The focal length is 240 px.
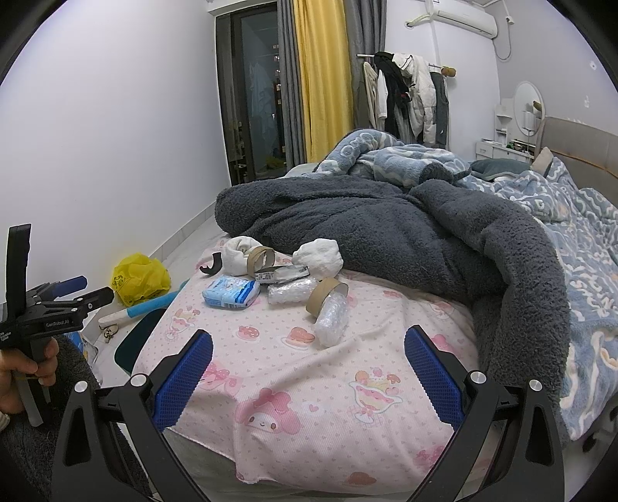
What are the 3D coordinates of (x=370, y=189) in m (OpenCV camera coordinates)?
(0.152, -0.172, 0.546)

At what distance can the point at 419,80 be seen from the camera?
138.5 cm

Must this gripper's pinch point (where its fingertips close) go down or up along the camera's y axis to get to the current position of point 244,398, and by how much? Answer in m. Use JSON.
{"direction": "down", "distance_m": 0.085}

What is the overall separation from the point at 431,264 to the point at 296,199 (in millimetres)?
290

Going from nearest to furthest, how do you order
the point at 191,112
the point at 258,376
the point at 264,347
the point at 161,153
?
1. the point at 258,376
2. the point at 264,347
3. the point at 161,153
4. the point at 191,112

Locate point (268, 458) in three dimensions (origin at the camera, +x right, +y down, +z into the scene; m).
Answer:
(-0.038, 0.185, 0.161)

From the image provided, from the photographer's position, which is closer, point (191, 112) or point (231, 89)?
point (191, 112)

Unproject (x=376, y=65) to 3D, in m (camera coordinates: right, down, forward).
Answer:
(0.541, -1.544, 1.351)

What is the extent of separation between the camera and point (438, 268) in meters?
0.294

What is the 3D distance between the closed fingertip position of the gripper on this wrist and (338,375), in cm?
12.7

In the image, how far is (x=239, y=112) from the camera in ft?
6.916

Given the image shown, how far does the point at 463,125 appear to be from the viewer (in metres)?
1.702

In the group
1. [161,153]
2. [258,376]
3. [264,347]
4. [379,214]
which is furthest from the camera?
[161,153]

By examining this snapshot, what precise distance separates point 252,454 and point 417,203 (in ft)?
1.563

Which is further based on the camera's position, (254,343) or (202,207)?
(202,207)

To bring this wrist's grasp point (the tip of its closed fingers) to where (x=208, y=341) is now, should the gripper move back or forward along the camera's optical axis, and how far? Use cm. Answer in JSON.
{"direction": "back", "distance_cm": 2.5}

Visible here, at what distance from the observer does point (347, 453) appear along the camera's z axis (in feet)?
0.518

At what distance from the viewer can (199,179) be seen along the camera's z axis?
1.853 metres

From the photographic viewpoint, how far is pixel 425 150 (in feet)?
2.081

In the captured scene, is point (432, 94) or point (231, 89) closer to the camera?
point (432, 94)

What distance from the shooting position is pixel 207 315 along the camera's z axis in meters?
0.297

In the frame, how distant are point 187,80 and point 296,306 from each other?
2.151m

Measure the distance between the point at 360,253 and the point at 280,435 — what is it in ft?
0.887

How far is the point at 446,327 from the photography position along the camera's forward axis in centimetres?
25.8

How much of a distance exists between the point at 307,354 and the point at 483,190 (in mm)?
811

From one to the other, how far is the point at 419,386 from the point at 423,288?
154mm

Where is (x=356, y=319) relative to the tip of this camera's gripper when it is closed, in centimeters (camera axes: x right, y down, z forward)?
(5.9, 3.7, 15.8)
